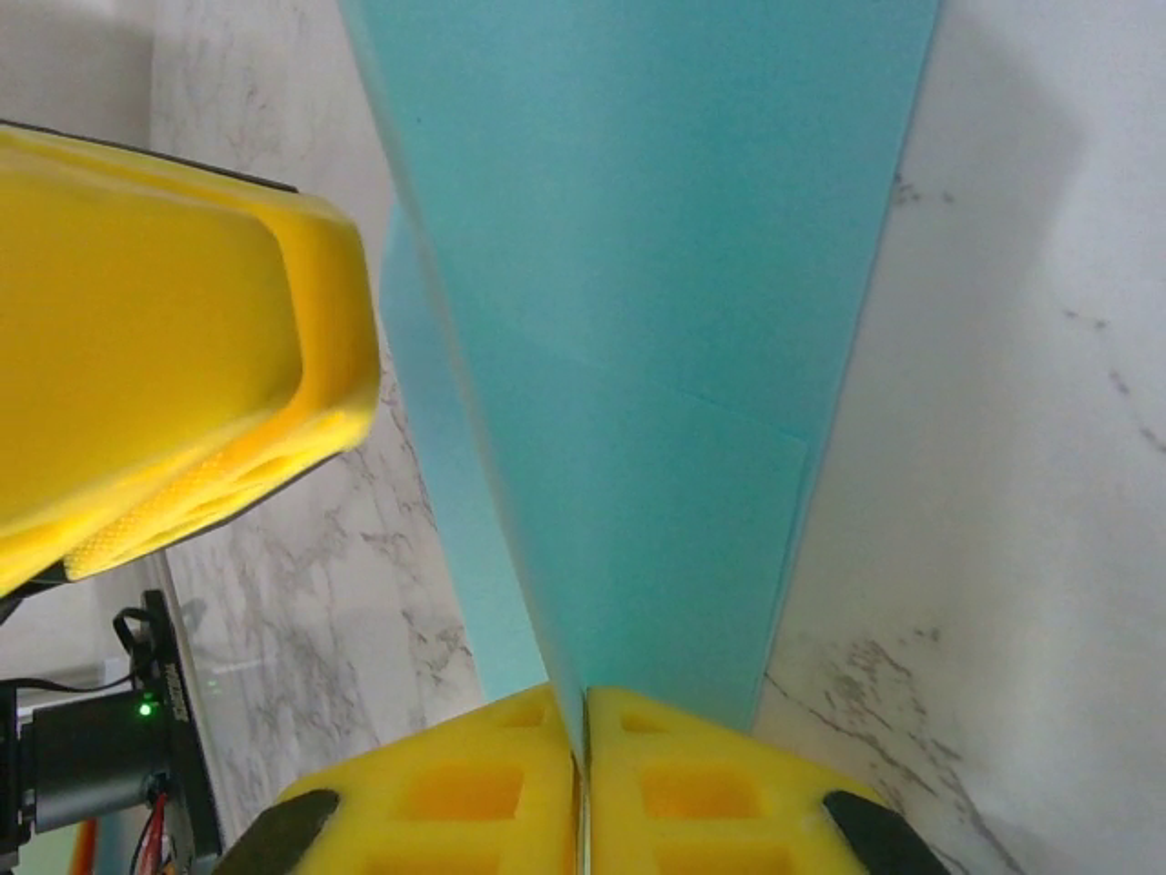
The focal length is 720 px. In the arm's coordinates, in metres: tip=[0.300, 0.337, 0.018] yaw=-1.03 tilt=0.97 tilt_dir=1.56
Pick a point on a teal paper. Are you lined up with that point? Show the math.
Teal paper: pixel (645, 183)
Going straight down, the gripper lands at: (640, 704)
Offset right in the image: about 0.009 m
Offset up in the image: about 0.068 m
Image right, in the arm's axes = (cos(yaw), sin(yaw)) = (cos(-1.03), sin(-1.03)) = (0.515, -0.857)
Image up, in the arm's axes = (-sin(yaw), cos(yaw)) = (0.857, 0.515)
Move = offset right * image right + offset up * image up = 0.009 * (0.515, -0.857) + 0.068 * (0.857, 0.515) = (0.063, 0.027) m
Target = tip + move = (0.300, 0.337) + (0.063, 0.027) = (0.363, 0.364) m
Length of the move = sqrt(0.063^2 + 0.027^2) = 0.069 m
Lined up (within 0.02 m)? 0.069 >= 0.02, so no
